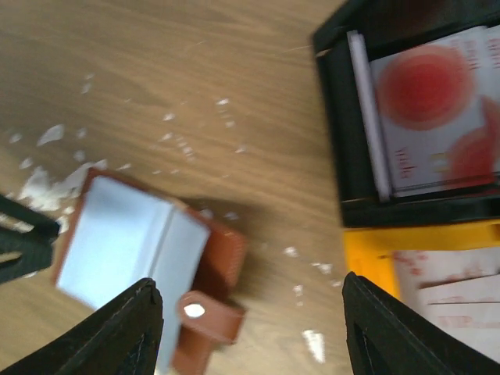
How much does the wrist need to advance for the fingertips to be even with the black bin at [344, 117] (m)? Round it. -> 0.10 m.
Sideways, where's the black bin at [344, 117] compared to the fingertips (m)? Round it. -> 0.05 m right.
How far is the black bin at [344, 117] displaced vertically from the end effector's aim, in the end effector frame (m)? Round it. -> 0.03 m up.
